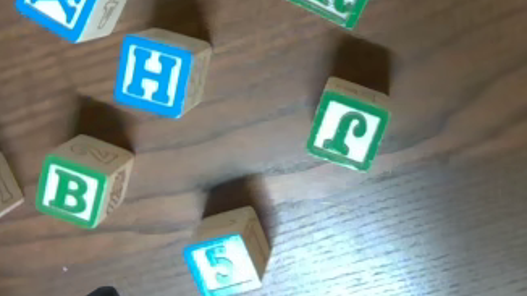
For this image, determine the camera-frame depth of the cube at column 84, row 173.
It's about 238 millimeters away.

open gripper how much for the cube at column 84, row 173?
The cube at column 84, row 173: about 39 millimeters.

